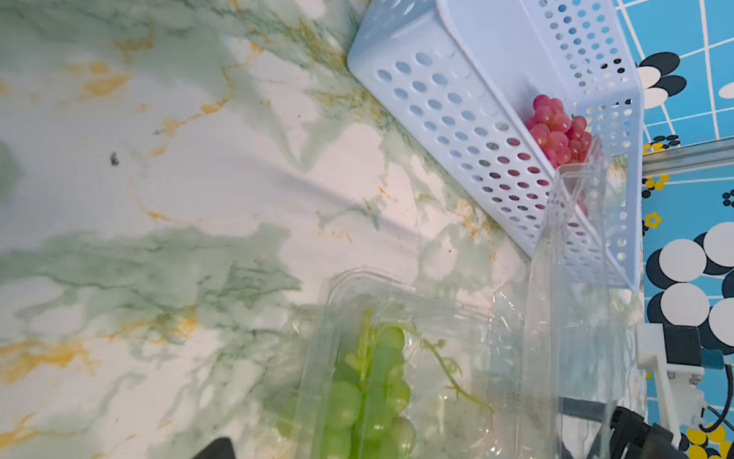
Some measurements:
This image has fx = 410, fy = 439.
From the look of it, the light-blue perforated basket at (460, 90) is 22.3 centimeters from the camera.
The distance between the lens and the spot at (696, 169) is 72.5 centimeters.
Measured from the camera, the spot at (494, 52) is 37.3 centimeters away.
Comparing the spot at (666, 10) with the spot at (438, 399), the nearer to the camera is the spot at (438, 399).
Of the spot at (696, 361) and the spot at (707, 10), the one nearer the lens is the spot at (696, 361).
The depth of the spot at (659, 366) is 28.9 centimeters.
